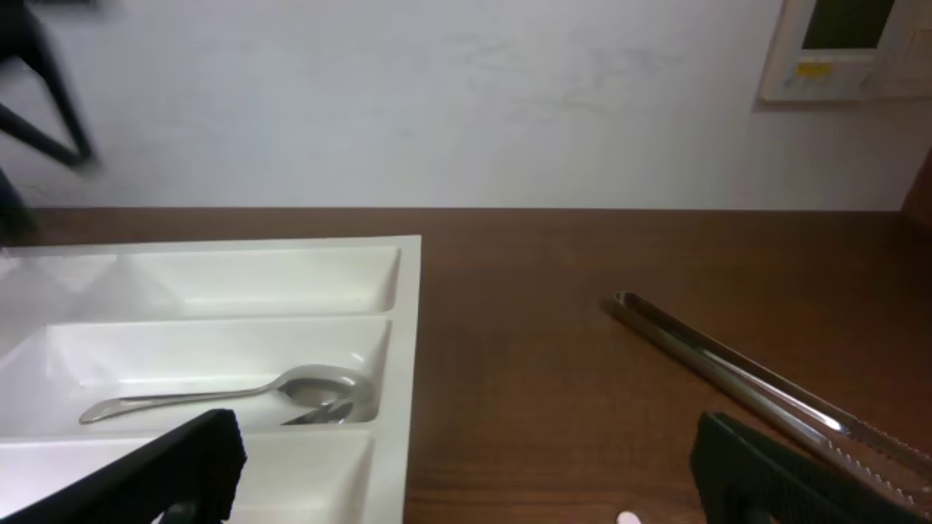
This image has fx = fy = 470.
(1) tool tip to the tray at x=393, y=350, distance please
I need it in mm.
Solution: 212 mm.
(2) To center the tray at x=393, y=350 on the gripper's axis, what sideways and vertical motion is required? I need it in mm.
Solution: 44 mm left / 106 mm down.
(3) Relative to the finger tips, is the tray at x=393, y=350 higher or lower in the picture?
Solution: Higher.
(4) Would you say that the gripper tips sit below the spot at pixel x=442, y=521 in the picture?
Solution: No.
